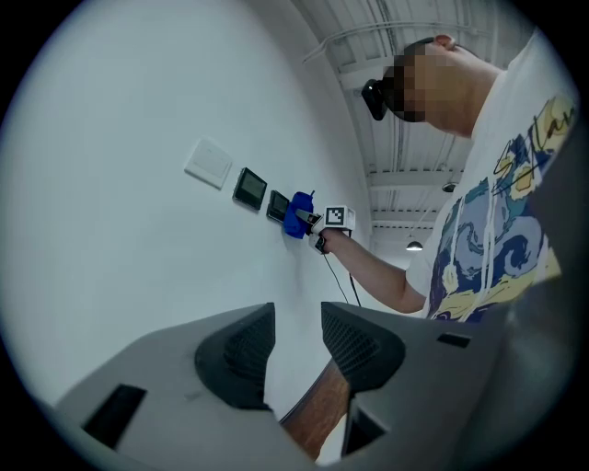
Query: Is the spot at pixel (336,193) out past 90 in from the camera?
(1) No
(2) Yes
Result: (1)
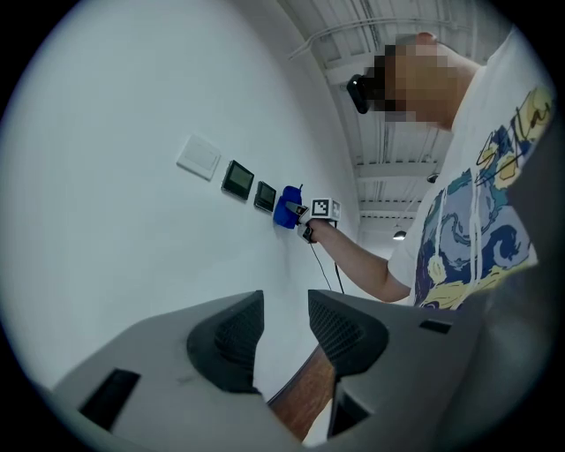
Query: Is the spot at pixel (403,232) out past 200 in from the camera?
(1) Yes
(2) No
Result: (2)
